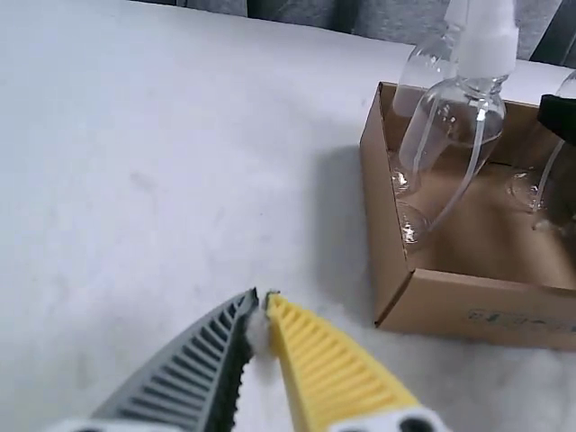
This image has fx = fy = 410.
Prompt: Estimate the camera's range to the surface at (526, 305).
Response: 207 millimetres

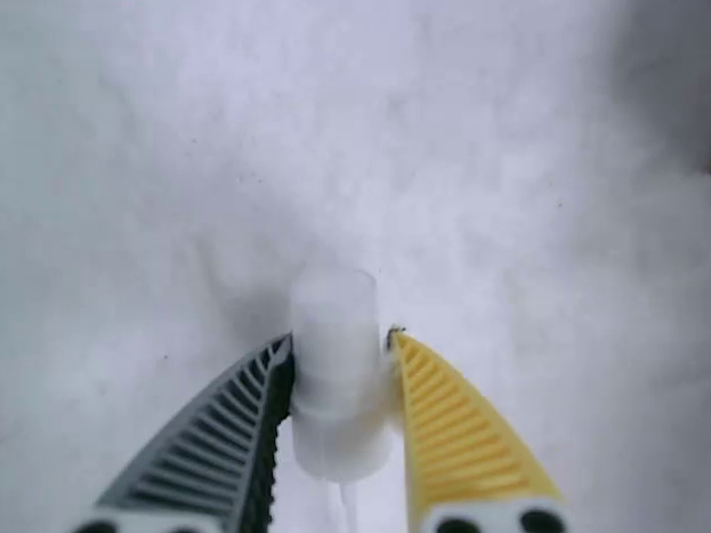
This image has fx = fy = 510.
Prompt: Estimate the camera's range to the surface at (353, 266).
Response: 152 millimetres

